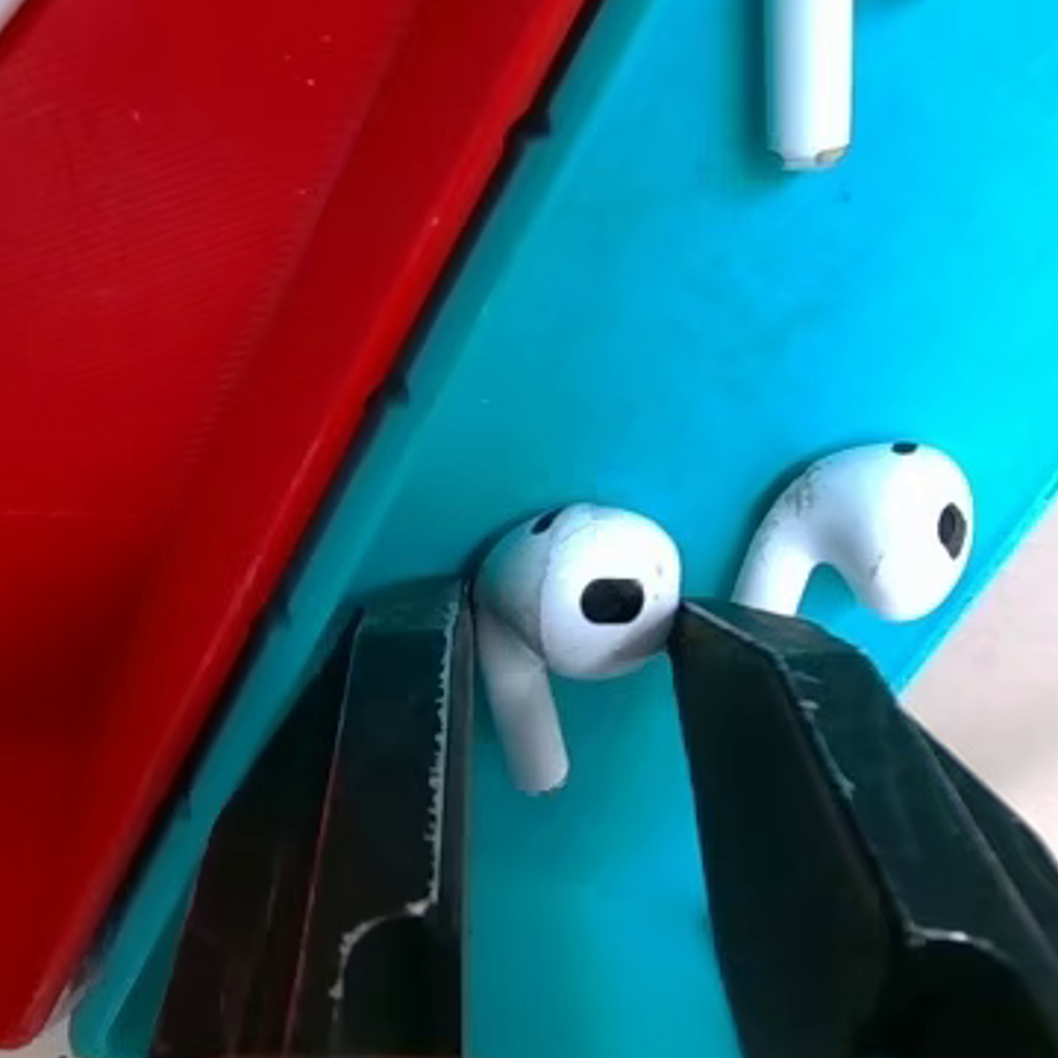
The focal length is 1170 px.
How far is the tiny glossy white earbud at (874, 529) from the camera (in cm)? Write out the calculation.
True span ≈ 1.9 cm
Edges: (761, 521), (969, 536)
Span in the image = √((969 − 761)² + (536 − 521)²) = 209 px
Distance from the camera = focal length × true span ÷ span in the image = 1170 × 1.9 ÷ 209 = 10.6 cm
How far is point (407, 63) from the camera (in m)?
0.09
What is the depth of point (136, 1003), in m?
0.09
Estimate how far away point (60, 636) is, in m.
0.11
